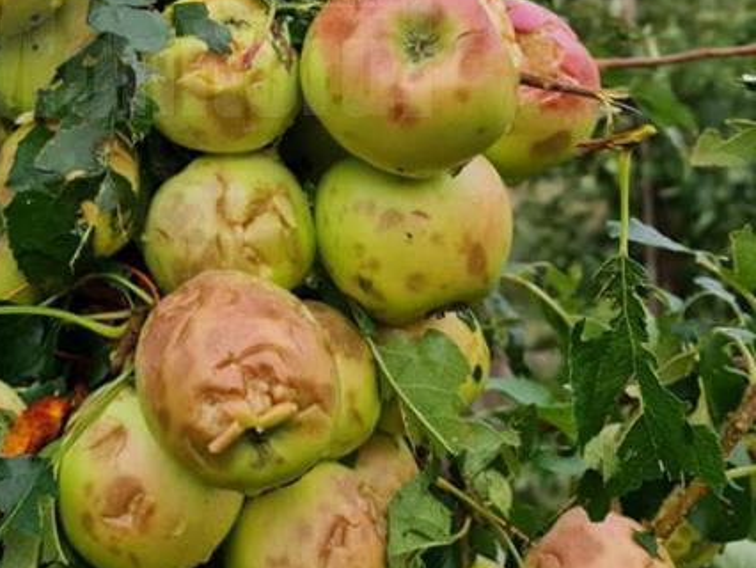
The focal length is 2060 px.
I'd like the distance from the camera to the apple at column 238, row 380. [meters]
approx. 0.633 meters
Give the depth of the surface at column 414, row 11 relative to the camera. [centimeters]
approx. 68.2 centimeters
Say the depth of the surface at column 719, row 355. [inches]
approx. 31.3 inches
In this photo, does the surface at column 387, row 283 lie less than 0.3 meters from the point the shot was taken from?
no
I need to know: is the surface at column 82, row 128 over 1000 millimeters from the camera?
no
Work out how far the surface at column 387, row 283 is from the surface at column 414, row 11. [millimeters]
approx. 91 millimeters
